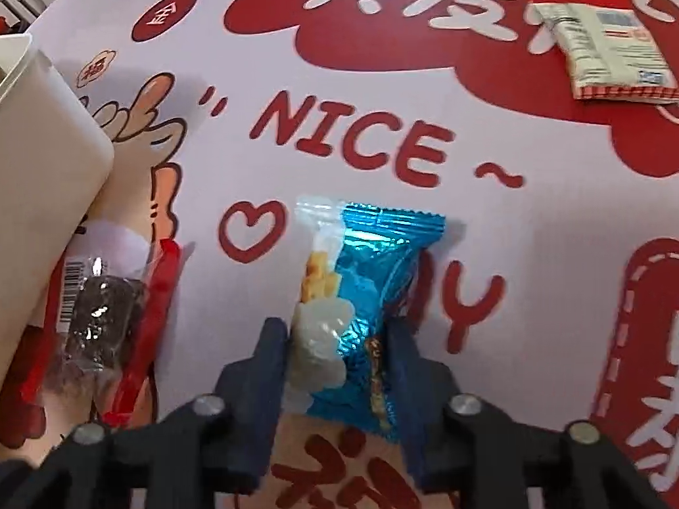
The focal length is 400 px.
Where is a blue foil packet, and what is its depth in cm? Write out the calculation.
Location: (360, 268)
Edge pixels: (325, 417), (373, 205)
Apparent size = √((373 - 325)² + (417 - 205)²) = 217 px
True size ≈ 7.0 cm
Depth = focal length × true size / apparent size = 400 × 7.0 / 217 = 12.9 cm
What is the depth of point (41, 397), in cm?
14.8
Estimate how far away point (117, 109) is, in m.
0.223
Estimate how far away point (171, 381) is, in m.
0.142
